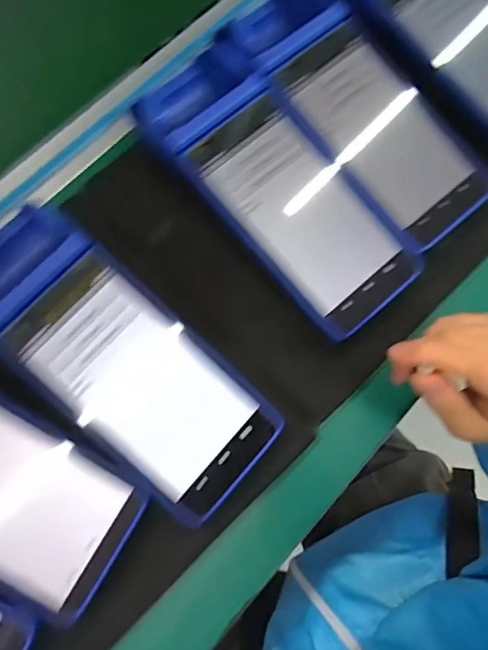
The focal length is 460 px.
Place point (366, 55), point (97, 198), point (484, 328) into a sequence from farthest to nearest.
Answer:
1. point (97, 198)
2. point (366, 55)
3. point (484, 328)

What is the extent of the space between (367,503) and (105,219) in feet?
1.219

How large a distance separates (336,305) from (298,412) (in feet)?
0.244

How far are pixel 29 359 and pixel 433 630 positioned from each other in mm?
287

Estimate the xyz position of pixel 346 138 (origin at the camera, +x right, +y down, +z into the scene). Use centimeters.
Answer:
(6.9, -12.6, 31.5)

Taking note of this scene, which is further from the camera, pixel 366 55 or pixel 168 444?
pixel 366 55

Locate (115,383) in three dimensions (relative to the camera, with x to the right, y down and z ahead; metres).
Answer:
(-0.076, 0.035, 0.275)

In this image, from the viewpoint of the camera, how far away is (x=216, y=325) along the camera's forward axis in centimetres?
31.3

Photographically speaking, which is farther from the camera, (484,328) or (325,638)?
(325,638)

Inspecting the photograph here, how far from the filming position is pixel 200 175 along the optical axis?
0.996ft

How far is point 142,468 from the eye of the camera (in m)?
0.270

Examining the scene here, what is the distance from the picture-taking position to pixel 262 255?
11.88 inches

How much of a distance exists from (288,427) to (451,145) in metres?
0.229

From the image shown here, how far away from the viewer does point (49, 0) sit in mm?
893

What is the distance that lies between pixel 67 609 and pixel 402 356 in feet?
0.753

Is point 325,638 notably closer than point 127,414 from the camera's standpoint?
No

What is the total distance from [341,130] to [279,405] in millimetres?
191

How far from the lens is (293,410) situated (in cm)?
30.5

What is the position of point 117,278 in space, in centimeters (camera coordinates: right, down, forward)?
(-7.8, -2.8, 28.6)

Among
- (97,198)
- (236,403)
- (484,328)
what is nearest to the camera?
(484,328)

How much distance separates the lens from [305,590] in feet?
1.215

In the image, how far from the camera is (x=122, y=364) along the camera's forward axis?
0.278 m

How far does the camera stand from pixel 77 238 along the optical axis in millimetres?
286
